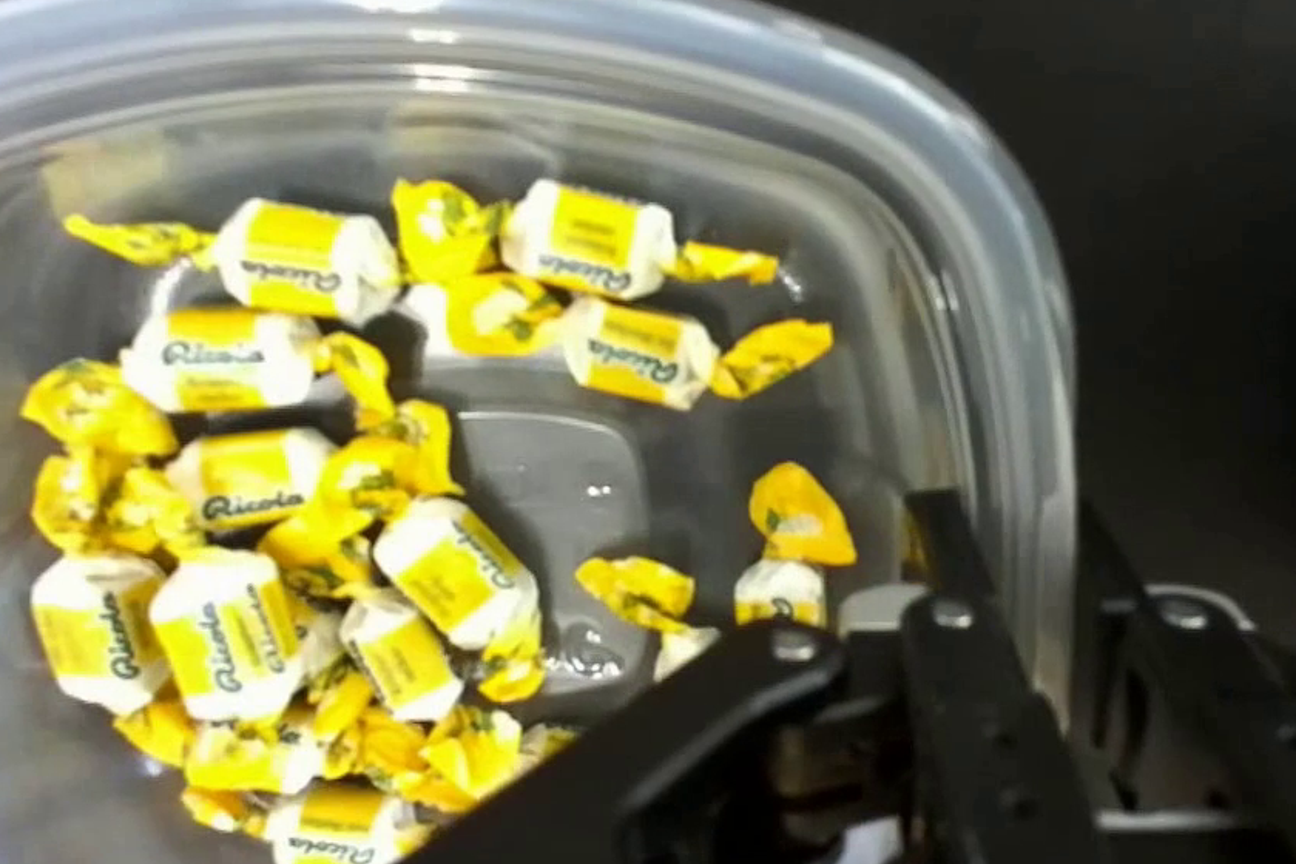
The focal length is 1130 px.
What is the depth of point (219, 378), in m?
0.171
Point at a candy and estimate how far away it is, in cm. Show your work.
Location: (273, 634)
Edge pixels: (194, 554), (269, 717)
Apparent size = √((269 - 194)² + (717 - 554)²) = 179 px
Actual size ≈ 2.8 cm
Depth = focal length · actual size / apparent size = 1130 · 2.8 / 179 = 17.7 cm
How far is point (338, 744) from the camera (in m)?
0.191
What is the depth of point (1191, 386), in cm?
20.3
